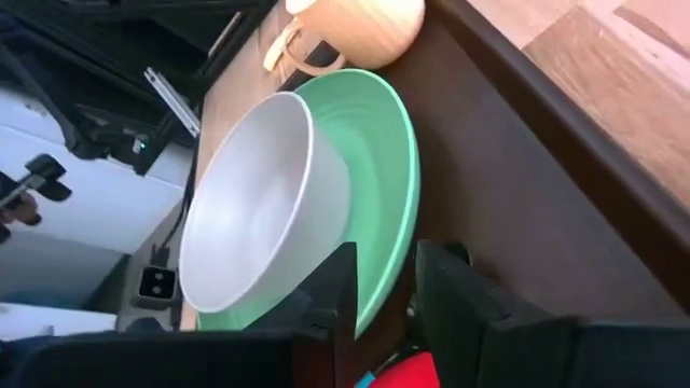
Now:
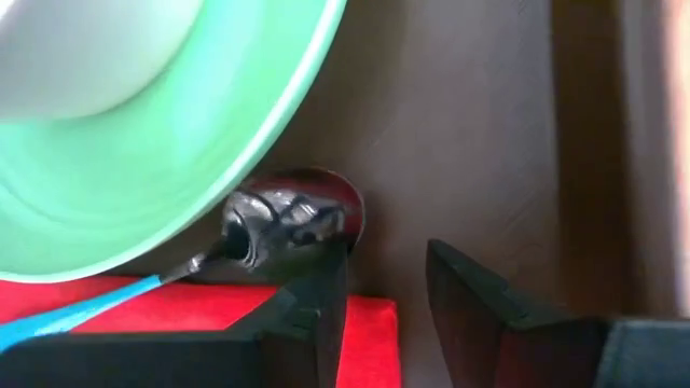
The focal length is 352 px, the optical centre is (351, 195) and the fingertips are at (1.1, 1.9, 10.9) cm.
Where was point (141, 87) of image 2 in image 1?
[338, 240]
